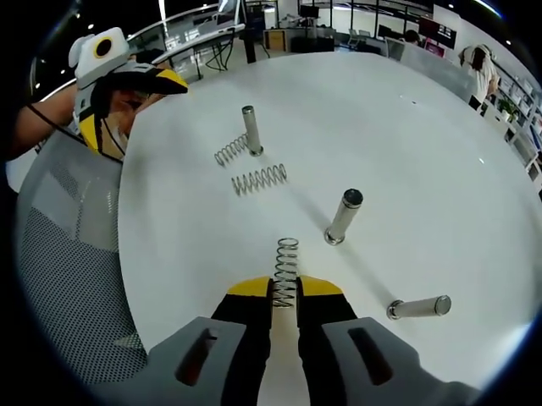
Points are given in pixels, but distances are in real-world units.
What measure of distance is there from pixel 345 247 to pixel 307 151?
0.114 meters

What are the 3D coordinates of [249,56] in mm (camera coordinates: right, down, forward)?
(-117, -558, 527)

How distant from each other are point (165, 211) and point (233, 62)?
150.64 inches

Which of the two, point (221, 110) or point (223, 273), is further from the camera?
point (221, 110)

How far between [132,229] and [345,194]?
22.1 cm

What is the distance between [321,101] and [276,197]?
0.209 m

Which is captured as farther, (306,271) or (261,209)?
(261,209)

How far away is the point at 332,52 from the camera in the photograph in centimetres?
56.6

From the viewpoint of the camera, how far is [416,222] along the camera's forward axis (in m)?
0.136

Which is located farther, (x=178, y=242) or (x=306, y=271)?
(x=178, y=242)

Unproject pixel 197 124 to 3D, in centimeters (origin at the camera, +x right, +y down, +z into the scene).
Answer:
(-13.7, -12.5, 26.0)

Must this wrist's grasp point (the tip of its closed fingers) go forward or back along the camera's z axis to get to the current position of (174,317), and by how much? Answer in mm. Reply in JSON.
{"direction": "back", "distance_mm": 19}

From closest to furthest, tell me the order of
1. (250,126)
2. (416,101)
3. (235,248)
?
(235,248) < (250,126) < (416,101)

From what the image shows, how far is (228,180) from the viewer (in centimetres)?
18.2

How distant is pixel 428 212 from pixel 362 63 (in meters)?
0.615

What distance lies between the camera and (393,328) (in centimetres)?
8.9

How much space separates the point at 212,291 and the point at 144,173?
202 millimetres

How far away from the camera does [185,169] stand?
199 millimetres

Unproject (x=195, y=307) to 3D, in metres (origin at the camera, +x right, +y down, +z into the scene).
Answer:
(-0.067, 0.086, 0.113)

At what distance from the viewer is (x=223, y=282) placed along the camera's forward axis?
125 mm

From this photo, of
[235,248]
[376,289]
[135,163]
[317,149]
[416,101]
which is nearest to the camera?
[376,289]

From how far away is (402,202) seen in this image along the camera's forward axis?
0.491 ft

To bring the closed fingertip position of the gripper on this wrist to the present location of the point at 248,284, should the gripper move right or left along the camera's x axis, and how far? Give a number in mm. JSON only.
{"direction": "left", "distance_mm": 22}

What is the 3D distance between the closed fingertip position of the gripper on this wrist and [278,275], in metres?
0.007

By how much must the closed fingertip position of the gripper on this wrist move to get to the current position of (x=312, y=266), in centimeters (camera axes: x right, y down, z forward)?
(2.0, -1.1, 0.2)

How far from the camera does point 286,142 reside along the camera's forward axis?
20.8cm

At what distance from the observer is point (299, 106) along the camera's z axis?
0.849 feet
